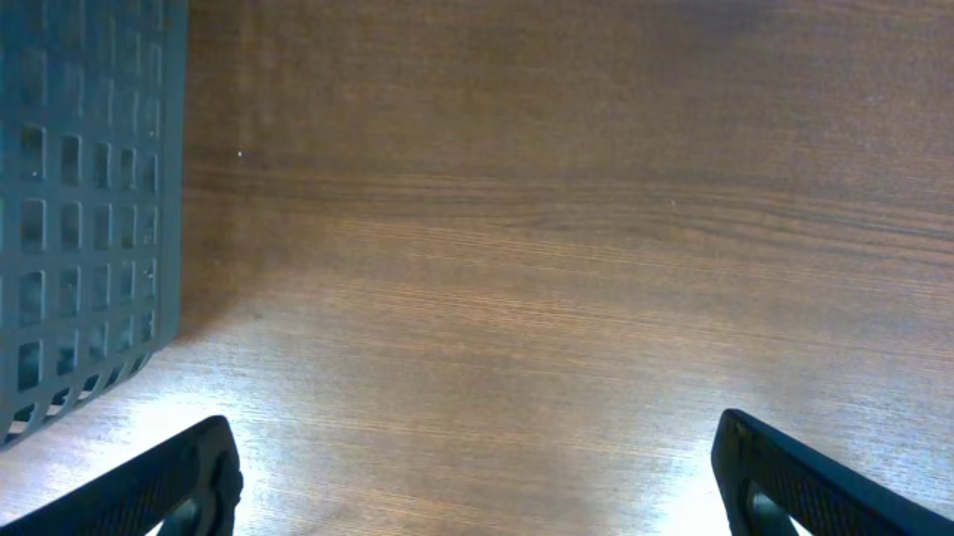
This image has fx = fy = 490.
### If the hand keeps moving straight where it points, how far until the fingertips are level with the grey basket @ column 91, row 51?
22.4 centimeters in the pointing direction.

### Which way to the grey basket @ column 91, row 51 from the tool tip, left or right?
Left.

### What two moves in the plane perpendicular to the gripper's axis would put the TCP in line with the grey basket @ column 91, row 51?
Move 21.7 centimeters left and 6.4 centimeters up.

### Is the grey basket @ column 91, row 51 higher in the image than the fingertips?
Yes.

